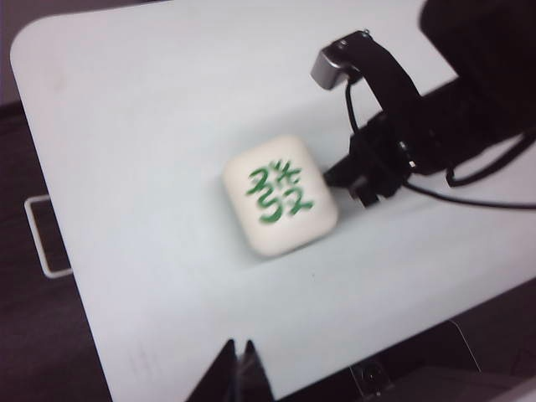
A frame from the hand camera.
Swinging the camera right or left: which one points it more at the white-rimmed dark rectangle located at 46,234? left
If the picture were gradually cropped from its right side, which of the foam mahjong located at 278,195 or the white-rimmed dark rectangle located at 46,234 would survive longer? the white-rimmed dark rectangle
